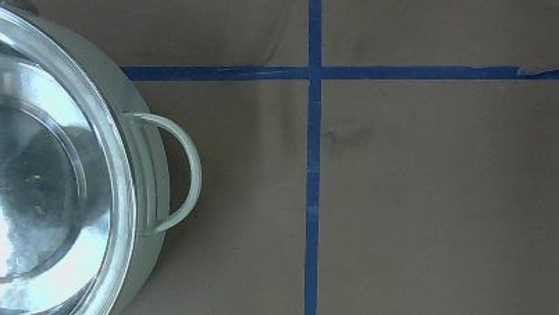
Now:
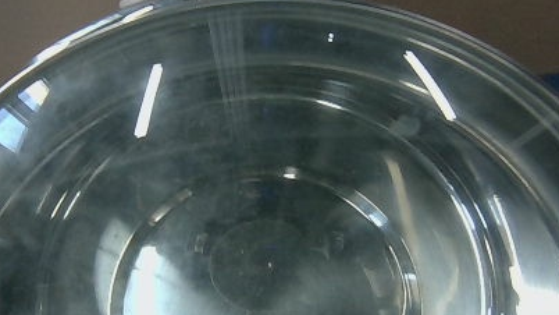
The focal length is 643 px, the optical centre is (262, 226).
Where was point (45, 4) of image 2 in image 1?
out of view
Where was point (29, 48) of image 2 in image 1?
out of view
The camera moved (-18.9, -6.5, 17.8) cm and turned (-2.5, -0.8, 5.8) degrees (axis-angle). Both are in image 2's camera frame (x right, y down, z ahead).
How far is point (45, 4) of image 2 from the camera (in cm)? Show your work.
Match in image 1: out of view, so can't triangulate
Depth ≈ 29.3 cm
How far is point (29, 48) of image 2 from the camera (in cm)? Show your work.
Match in image 1: out of view, so can't triangulate
Depth ≈ 29.7 cm
